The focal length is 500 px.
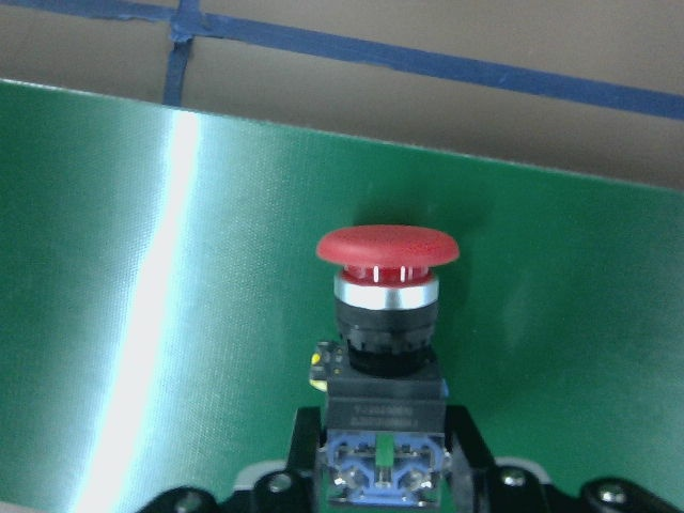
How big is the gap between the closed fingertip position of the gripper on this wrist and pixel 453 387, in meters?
0.029

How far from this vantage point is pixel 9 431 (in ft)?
0.582

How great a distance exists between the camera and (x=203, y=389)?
0.172 m

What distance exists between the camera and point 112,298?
6.72 inches

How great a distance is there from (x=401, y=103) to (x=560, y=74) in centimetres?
6.9

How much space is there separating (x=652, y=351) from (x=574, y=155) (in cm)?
9.5

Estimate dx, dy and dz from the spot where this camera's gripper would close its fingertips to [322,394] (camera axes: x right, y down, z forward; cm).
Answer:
(-1.9, -1.0, 1.1)

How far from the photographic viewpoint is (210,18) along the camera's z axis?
0.222 m

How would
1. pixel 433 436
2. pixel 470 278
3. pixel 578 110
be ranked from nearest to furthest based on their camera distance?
pixel 433 436
pixel 470 278
pixel 578 110

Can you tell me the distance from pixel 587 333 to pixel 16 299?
19.3 cm

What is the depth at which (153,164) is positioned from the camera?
16.3cm

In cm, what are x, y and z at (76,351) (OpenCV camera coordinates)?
(-9.3, 3.3, 17.3)

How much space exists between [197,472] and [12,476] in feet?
0.226

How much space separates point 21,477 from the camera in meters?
0.179

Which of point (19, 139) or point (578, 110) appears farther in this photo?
point (578, 110)

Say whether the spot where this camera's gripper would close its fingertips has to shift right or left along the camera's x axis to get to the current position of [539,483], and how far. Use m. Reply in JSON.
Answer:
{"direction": "right", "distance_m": 0.031}

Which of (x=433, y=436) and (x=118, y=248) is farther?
(x=118, y=248)

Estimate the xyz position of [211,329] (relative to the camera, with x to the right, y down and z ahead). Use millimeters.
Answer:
(-45, 25, 170)

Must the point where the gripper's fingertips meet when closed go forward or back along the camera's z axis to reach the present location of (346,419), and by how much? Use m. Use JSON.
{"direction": "back", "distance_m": 0.022}

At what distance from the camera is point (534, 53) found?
0.215m

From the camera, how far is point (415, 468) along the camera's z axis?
0.459 feet

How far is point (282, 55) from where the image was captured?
222mm

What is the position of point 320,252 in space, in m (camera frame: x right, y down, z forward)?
(-0.007, -0.001, 0.142)

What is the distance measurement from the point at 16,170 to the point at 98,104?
1.45 inches

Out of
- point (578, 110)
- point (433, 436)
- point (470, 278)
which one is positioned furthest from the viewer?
point (578, 110)

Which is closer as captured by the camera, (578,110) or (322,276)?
(322,276)

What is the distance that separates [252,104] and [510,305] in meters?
0.143
